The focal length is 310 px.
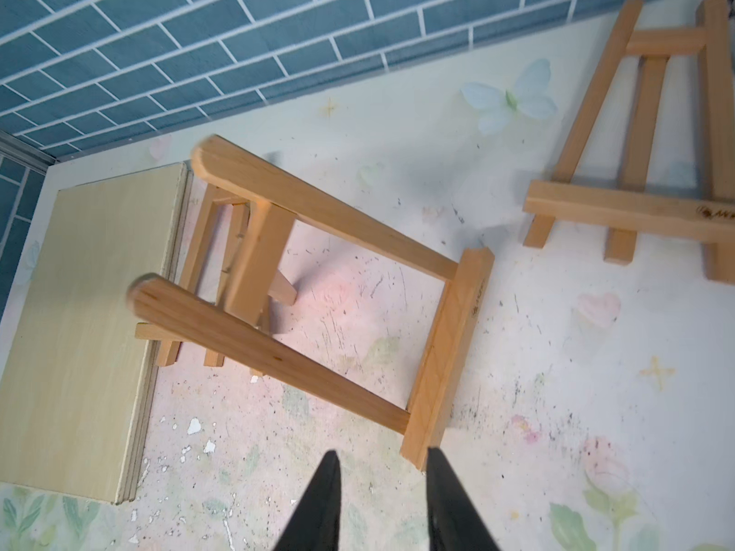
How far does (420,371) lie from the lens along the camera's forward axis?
284mm

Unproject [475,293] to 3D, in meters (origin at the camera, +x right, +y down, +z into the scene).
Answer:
(0.100, 0.016, 0.283)

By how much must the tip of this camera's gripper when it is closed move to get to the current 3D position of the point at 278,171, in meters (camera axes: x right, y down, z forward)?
(-0.051, -0.106, 0.077)

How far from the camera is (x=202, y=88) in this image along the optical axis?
53.9 cm

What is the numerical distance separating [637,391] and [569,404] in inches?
2.22

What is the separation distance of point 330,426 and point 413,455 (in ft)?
0.394

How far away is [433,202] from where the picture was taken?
15.08 inches

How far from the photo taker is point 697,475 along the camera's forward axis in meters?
0.240

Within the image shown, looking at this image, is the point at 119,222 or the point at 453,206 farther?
the point at 119,222

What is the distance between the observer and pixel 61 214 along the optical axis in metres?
0.599

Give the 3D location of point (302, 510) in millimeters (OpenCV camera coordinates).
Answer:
(-15, 50, 69)

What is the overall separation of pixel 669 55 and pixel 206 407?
0.654 metres

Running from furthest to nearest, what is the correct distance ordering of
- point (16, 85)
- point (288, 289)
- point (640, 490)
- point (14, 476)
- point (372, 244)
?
1. point (16, 85)
2. point (14, 476)
3. point (288, 289)
4. point (640, 490)
5. point (372, 244)

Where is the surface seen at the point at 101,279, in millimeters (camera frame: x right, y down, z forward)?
(-441, 8, 524)

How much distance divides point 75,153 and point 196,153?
2.648 feet

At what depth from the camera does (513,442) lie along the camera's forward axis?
0.940 ft

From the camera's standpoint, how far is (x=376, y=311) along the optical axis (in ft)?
1.201

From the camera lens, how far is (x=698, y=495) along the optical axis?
237 millimetres

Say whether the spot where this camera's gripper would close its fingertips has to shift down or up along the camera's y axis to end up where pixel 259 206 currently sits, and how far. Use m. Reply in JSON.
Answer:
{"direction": "up", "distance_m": 0.088}

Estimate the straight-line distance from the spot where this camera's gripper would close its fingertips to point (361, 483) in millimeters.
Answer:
271

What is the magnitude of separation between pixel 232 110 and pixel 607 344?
63.6cm

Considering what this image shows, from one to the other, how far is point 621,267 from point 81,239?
31.64 inches

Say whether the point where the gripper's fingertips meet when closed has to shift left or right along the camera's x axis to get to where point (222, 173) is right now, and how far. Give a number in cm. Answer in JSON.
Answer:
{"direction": "left", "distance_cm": 7.2}

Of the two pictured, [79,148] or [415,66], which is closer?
[415,66]

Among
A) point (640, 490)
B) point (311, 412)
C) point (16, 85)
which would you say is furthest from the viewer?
point (16, 85)

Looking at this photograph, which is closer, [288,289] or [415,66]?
[288,289]

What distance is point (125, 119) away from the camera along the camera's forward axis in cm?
60.7
